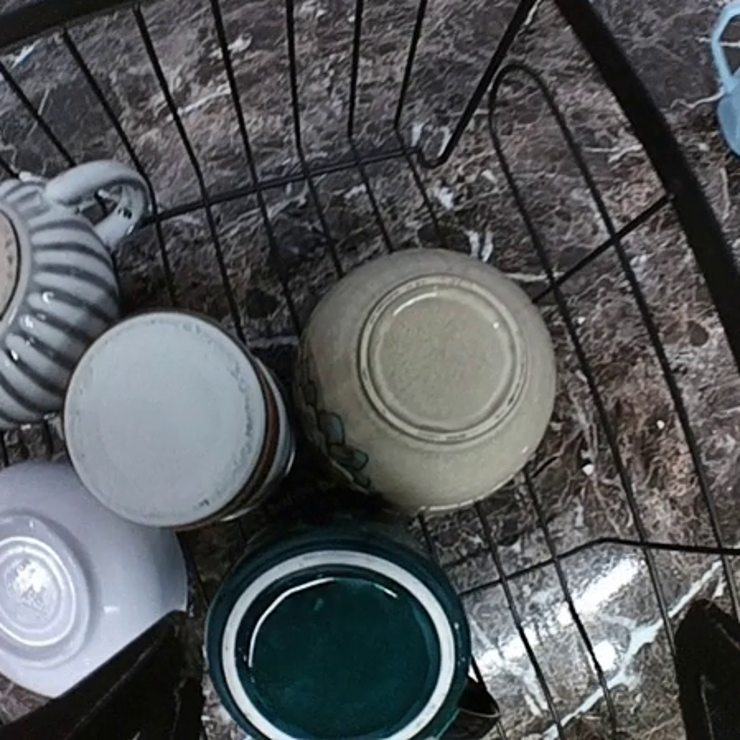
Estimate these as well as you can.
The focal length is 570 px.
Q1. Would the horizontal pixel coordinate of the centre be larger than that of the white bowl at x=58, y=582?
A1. yes

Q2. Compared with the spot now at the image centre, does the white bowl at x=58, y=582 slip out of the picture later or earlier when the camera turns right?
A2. earlier

